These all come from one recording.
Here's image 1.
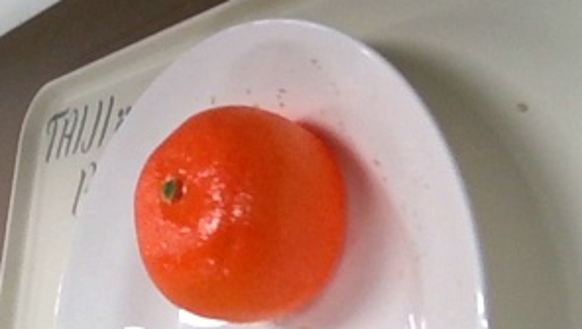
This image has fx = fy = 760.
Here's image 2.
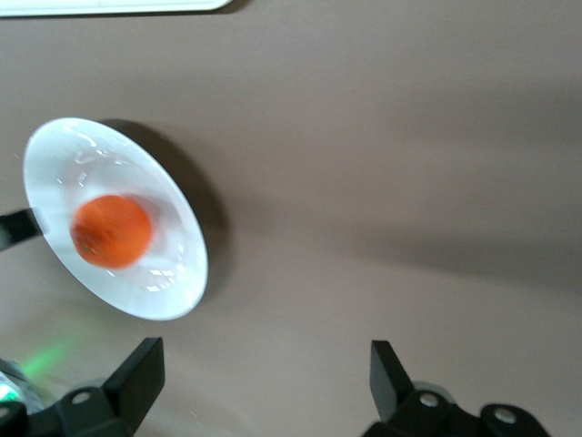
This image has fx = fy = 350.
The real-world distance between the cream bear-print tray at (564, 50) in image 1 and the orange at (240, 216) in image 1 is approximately 10.8 cm.
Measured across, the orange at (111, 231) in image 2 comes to 7.2 cm.
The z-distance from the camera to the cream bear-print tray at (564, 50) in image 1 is 22.3 cm.
